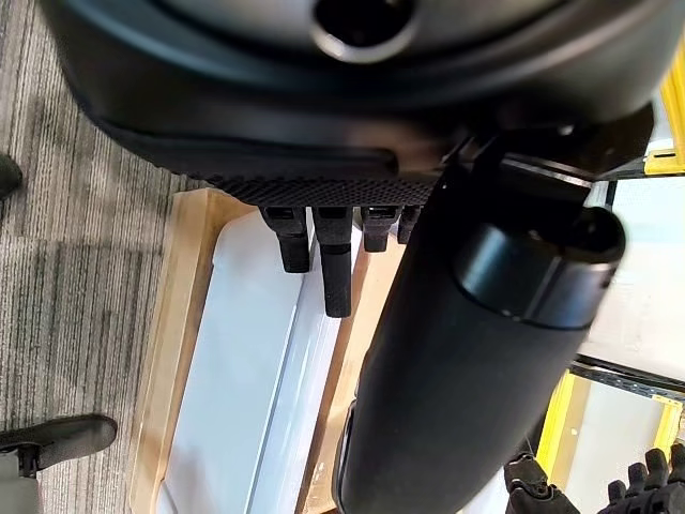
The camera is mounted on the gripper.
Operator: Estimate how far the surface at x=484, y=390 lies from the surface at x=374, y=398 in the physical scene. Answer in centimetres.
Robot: 2.0cm.
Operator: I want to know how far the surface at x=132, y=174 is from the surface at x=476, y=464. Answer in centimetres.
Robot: 61.5cm.
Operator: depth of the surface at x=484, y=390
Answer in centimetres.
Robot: 5.2cm.
